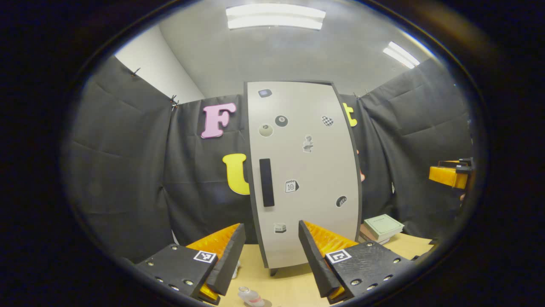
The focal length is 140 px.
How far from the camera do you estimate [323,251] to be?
0.077 m

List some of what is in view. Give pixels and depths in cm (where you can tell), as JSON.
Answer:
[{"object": "closed cabinet door", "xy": [304, 170], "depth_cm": 44.8}, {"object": "bottle", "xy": [250, 296]}]

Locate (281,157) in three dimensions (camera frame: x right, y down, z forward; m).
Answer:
(0.033, 0.008, 0.461)

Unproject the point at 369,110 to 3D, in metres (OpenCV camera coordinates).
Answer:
(1.008, -0.521, 1.065)

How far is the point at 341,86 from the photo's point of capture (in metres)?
2.552

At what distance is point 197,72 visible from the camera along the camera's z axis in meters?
2.010

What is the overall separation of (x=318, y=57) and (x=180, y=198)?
3.065 metres

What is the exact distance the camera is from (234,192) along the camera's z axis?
0.881 m

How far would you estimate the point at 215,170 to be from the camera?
0.938 m

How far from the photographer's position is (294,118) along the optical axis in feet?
1.609

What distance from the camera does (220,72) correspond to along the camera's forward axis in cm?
216.5

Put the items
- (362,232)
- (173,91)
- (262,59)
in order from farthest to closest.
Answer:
(262,59), (173,91), (362,232)

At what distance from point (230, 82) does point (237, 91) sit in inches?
14.01

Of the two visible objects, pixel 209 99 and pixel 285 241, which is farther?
pixel 209 99

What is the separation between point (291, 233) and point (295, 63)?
2840 mm

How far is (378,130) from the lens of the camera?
3.176 ft

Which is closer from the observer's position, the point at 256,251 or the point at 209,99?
the point at 256,251

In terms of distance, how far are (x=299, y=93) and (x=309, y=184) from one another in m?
0.424
